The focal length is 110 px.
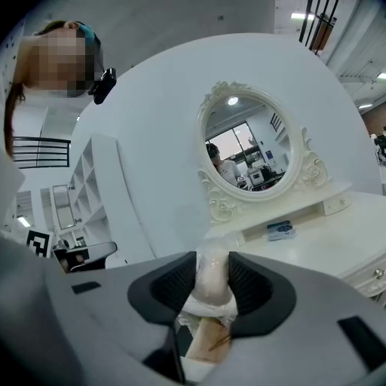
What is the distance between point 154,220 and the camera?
873mm

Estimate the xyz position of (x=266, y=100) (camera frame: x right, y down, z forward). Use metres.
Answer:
(0.372, -0.505, 0.436)

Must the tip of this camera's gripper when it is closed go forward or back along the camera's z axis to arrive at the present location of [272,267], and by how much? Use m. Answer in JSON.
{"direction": "back", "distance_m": 0.046}

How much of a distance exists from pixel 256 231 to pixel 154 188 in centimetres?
72.5

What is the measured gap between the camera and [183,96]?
66.5cm

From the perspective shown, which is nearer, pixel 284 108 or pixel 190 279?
pixel 190 279

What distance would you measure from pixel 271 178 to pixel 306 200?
0.21 metres

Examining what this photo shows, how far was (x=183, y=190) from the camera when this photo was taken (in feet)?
2.40

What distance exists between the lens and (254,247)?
39.2 cm

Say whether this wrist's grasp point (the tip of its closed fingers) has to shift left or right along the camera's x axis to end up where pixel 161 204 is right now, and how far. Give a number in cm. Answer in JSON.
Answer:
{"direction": "left", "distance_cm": 23.6}

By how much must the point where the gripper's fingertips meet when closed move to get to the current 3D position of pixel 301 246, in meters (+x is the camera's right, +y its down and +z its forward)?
(0.337, 0.120, 0.146)

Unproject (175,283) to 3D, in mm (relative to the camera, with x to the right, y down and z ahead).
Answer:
(-15, 68, 73)

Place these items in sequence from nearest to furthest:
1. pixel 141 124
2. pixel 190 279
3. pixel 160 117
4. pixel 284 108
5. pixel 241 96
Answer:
pixel 190 279, pixel 284 108, pixel 241 96, pixel 160 117, pixel 141 124

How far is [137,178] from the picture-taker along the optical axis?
908 mm

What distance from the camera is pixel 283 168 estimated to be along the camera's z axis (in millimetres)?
470

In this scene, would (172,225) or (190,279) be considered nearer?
(190,279)

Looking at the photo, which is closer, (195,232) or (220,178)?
(220,178)

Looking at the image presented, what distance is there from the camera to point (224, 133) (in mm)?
584

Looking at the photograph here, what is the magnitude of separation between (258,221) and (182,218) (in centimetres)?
49.1

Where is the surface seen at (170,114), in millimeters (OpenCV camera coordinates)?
(-169, -544, 719)

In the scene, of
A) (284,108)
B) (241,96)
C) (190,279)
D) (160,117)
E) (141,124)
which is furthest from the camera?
(141,124)

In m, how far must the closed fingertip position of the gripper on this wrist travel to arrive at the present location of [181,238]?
0.73

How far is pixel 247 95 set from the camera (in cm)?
47.8

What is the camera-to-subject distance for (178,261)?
0.09 meters

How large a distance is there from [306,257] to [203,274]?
0.34 metres

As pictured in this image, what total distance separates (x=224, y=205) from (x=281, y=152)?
0.42 metres

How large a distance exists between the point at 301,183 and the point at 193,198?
1.959 feet
